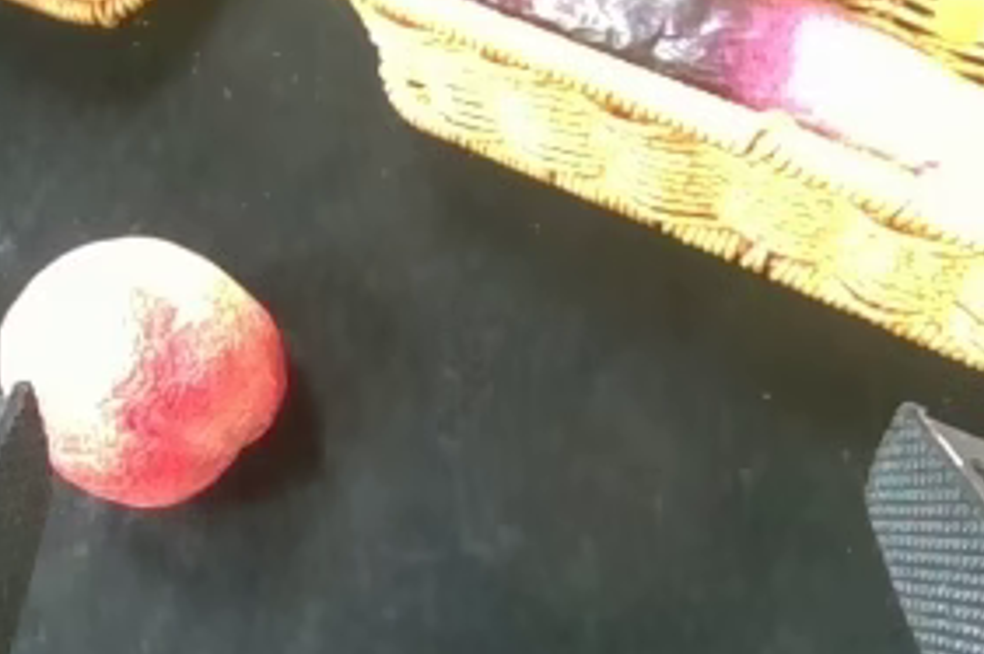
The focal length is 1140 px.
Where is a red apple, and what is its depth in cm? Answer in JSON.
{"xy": [145, 347], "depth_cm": 26.8}
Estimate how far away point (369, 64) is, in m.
0.341
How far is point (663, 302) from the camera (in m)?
0.292
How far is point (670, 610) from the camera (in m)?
0.273
